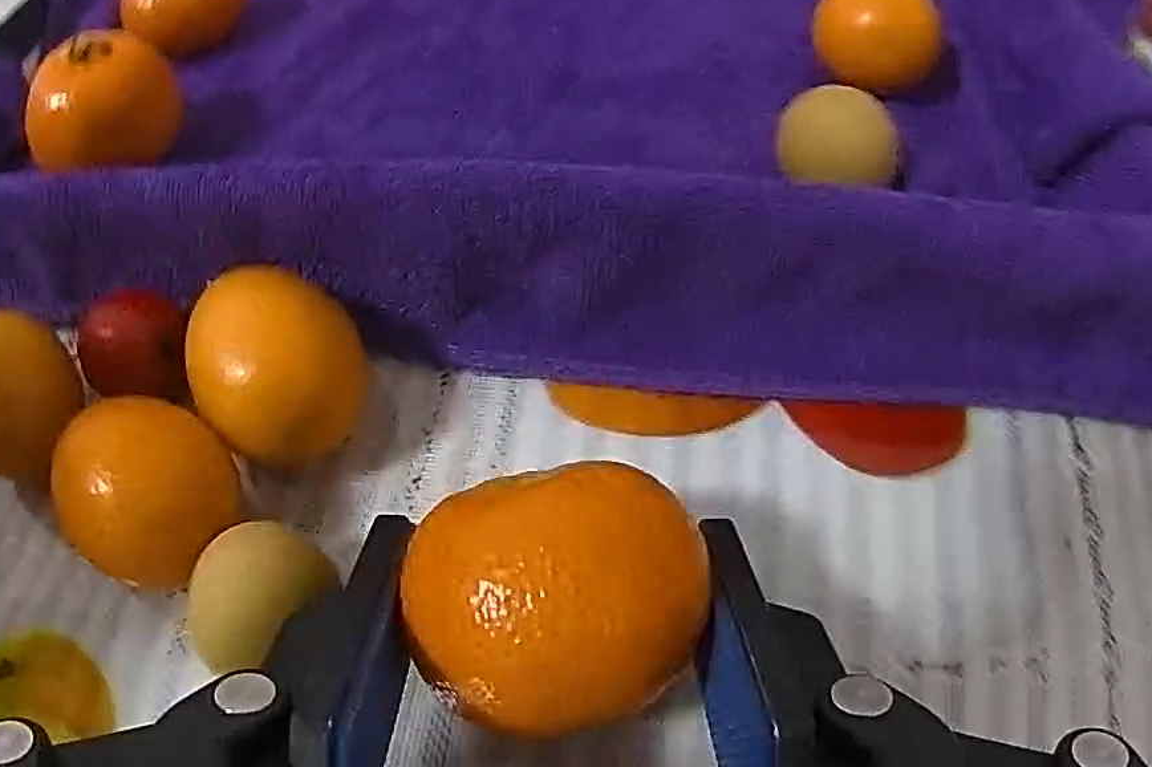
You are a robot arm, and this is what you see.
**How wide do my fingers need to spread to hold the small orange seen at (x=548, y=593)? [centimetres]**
I'd estimate 3.8 cm.

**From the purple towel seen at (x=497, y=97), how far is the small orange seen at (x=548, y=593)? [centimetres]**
roughly 14.8 cm

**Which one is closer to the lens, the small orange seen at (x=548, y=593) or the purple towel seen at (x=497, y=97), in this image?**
The closer one is the small orange.

